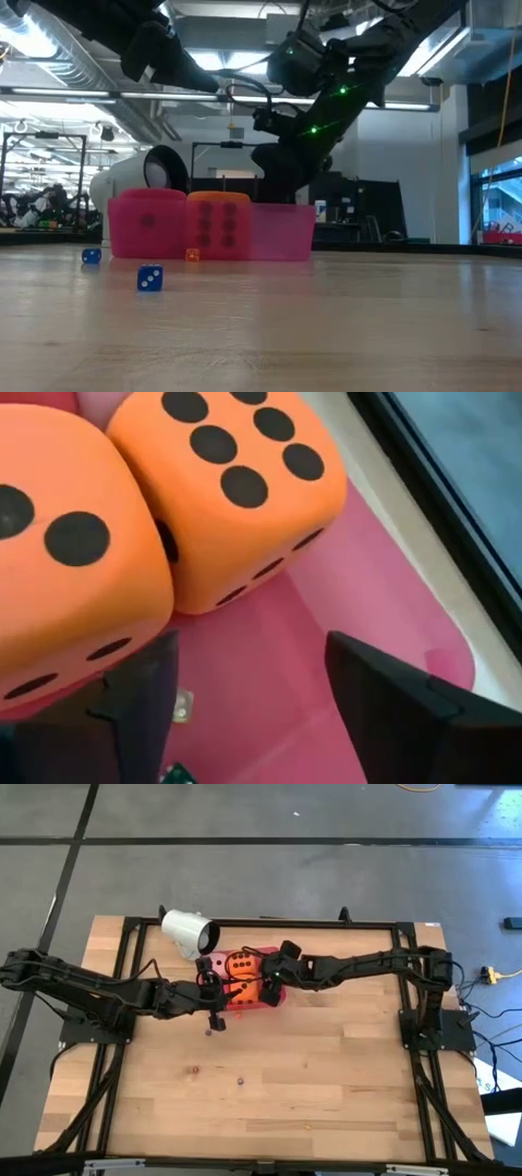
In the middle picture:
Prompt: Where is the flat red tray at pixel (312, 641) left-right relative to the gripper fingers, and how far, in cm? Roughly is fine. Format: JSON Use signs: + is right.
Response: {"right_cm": 4}

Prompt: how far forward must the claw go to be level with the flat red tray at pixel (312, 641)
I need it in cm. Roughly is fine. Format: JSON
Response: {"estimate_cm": 8}

